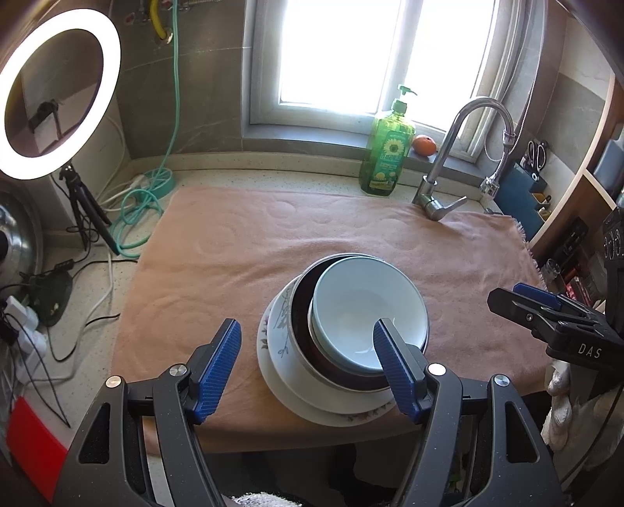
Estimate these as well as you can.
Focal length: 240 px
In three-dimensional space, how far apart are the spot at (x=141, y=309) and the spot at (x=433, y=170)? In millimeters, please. 604 millimetres
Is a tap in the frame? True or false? true
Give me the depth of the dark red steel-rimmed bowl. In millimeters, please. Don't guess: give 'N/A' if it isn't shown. 199 millimetres
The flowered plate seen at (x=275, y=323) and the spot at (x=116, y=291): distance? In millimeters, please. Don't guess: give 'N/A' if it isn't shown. 315 millimetres
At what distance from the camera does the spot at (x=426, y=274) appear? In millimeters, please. 385 millimetres
